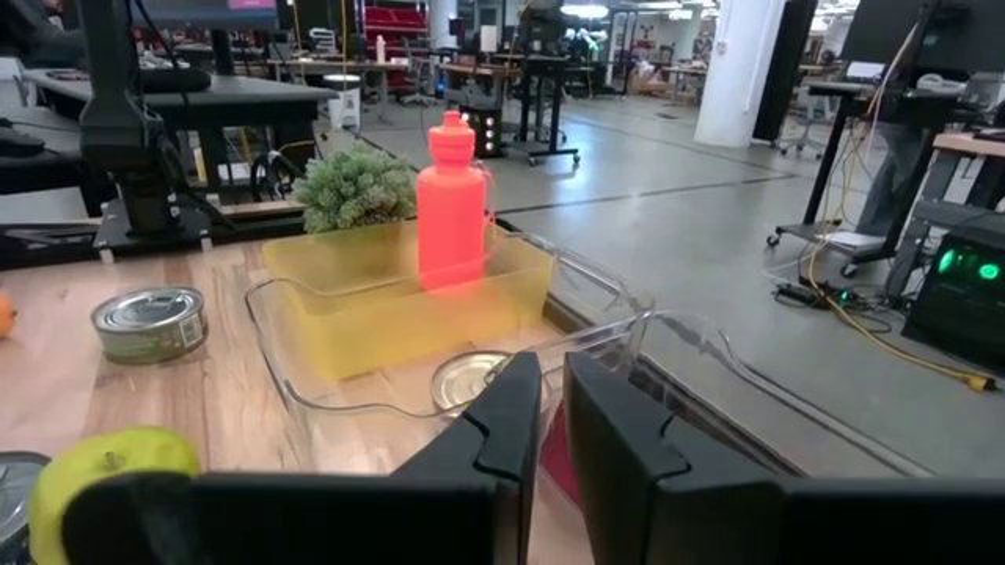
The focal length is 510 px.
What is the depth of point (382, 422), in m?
0.391
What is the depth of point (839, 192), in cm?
342.8
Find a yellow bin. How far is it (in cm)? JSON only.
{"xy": [365, 322], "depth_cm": 42.1}
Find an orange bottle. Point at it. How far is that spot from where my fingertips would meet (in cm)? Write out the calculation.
Where the fingertips would meet: pixel (552, 372), depth ≈ 10.9 cm
Orange bottle: pixel (451, 185), depth ≈ 52.2 cm
Forward = object depth - fingertip depth = 52.2 - 10.9 = 41.3 cm
Right of the fingertips ≈ -6.3 cm
Down from the fingertips ≈ -12.0 cm
Distance = √(forward² + right² + down²) = √(41.3² + (-6.3)² + (-12.0)²) = 43.5 cm
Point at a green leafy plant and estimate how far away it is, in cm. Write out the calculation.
Position in the image: (354, 190)
Opposite edges: (348, 151), (358, 224)
Size in pixels = √((358 - 348)² + (224 - 151)²) = 74 px
Real size ≈ 8.6 cm
Depth = focal length × real size / size in pixels = 510 × 8.6 / 74 = 59.3 cm
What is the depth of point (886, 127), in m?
2.690
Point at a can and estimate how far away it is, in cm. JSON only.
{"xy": [148, 322], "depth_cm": 43.7}
